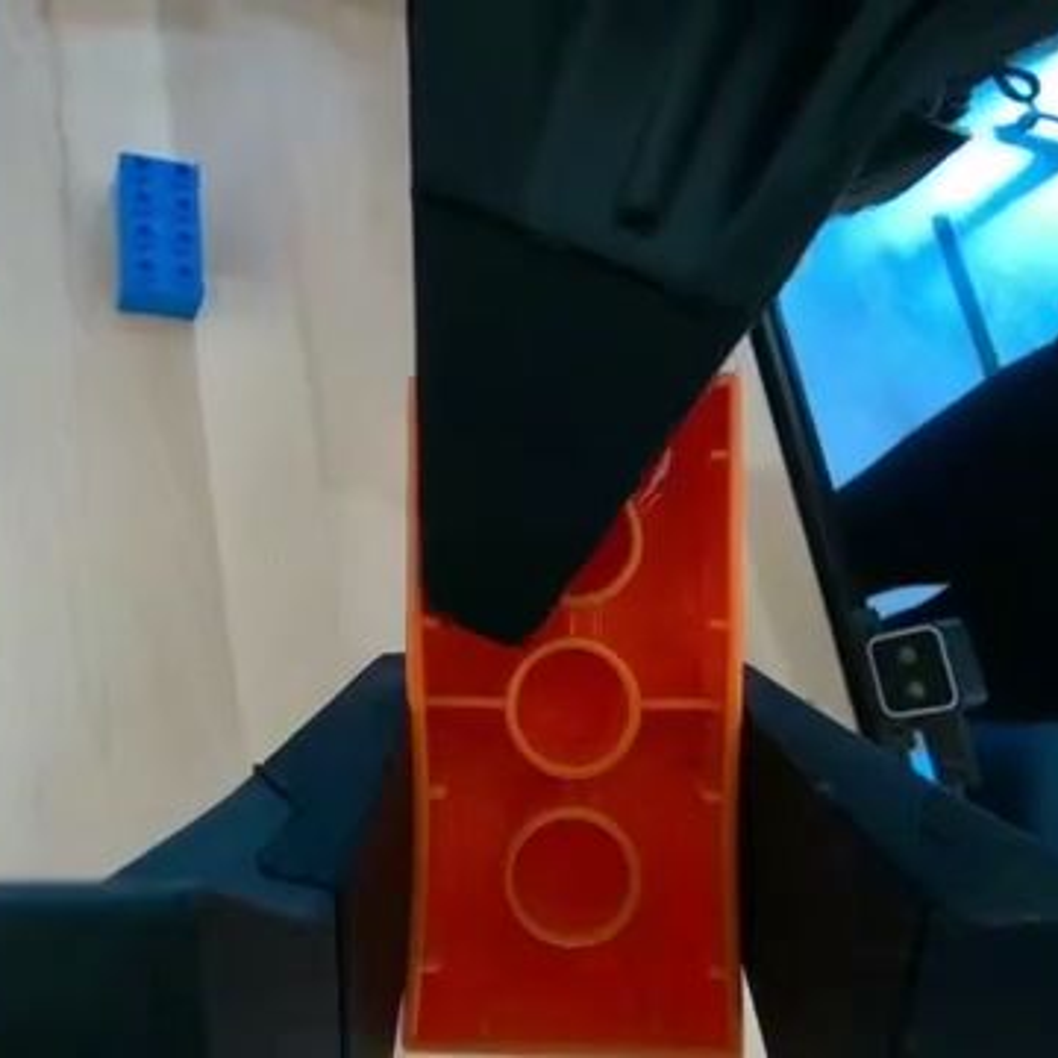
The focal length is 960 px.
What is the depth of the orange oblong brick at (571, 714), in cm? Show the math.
Real size: about 3.1 cm
Edge pixels: (412, 714), (739, 714)
Size in pixels = 739 - 412 = 327 px
Depth = focal length * real size / size in pixels = 960 * 3.1 / 327 = 9.1 cm
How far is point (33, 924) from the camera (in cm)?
3.5
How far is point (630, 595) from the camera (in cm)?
9.3
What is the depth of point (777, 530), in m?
0.53
